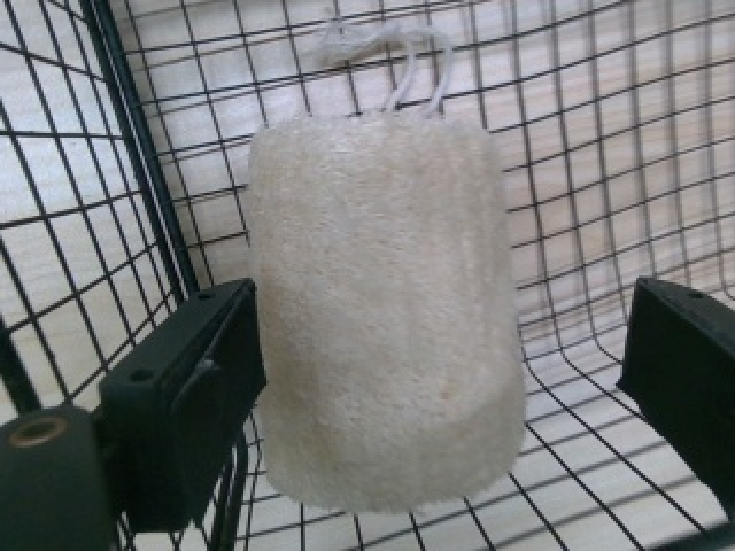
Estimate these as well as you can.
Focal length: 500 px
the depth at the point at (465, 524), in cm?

Maybe 18.3 cm.

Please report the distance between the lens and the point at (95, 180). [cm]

14.0 cm.

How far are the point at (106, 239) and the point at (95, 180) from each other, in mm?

Estimated: 16 mm.

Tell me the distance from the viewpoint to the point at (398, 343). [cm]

Roughly 9.4 cm from the viewpoint.

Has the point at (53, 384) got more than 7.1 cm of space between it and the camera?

yes

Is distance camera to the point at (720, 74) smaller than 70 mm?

no

